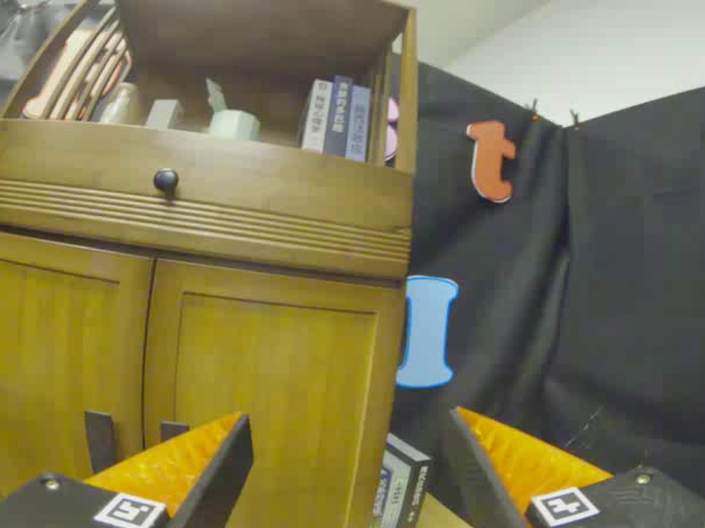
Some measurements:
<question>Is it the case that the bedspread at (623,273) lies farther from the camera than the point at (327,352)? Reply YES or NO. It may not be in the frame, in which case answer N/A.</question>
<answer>N/A</answer>
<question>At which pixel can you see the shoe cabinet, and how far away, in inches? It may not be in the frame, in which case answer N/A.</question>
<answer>(174,299), 14.1in</answer>
